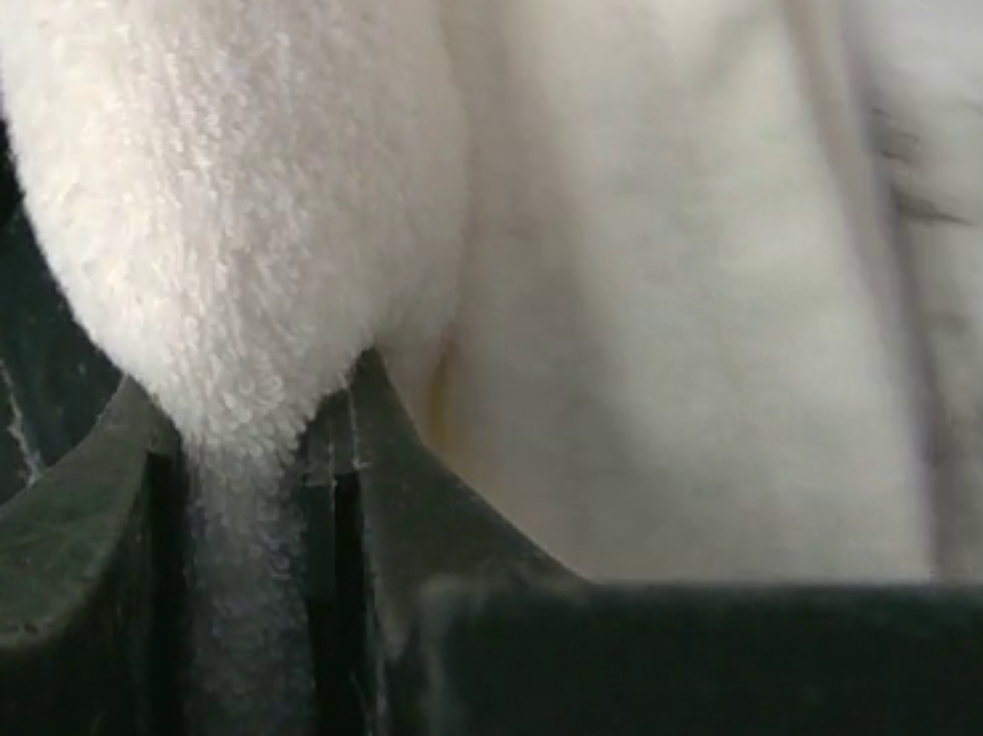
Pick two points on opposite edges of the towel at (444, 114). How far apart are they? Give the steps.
Real size ≈ 8.4 cm
Opposite edges: (36, 226), (790, 20)
Size in the image = √((790 − 36)² + (226 − 20)²) = 782 px
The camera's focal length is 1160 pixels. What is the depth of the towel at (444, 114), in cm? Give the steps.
Depth = focal length × real size ÷ size in the image = 1160 × 8.4 ÷ 782 = 12.5 cm
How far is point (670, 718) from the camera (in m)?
0.031
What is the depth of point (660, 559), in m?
0.138
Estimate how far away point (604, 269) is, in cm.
14.0
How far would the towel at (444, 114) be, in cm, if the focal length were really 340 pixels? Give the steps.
Depth = focal length × real size ÷ size in the image = 340 × 8.4 ÷ 782 = 3.7 cm
